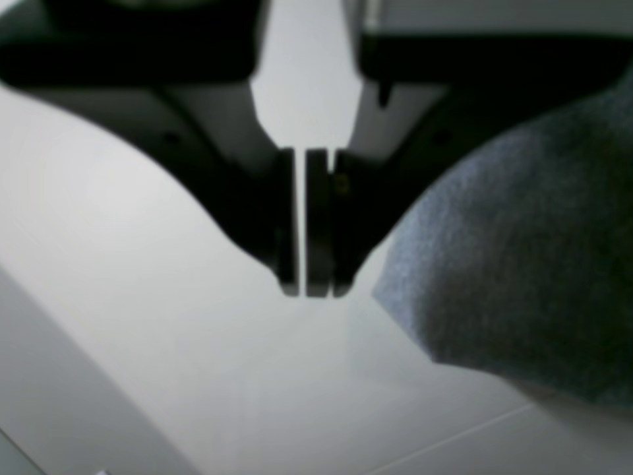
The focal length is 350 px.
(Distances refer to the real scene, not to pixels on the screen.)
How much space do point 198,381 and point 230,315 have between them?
0.070 m

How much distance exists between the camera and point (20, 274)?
0.936 feet

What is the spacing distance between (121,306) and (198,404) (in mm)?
104

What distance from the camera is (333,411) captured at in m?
0.279

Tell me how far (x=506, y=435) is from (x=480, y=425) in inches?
0.76

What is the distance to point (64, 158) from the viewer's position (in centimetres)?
25.1

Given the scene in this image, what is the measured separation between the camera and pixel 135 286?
10.74 inches

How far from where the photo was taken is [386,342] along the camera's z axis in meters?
0.256

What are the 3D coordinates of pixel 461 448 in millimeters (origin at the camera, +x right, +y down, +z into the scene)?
(109, 158, 272)

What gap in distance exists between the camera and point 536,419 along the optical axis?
257 mm

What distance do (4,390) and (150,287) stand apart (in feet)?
0.664

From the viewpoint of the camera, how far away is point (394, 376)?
0.263 m

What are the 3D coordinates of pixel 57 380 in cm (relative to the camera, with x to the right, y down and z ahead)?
(-23.0, 12.7, 31.1)

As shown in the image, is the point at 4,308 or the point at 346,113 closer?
the point at 346,113

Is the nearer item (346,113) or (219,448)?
(346,113)

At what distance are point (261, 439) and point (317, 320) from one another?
0.405 ft

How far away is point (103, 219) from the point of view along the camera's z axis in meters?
0.260

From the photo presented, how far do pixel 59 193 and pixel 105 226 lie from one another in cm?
4.0

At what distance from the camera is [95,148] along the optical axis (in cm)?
24.5

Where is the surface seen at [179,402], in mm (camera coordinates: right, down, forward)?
(-117, 140, 298)
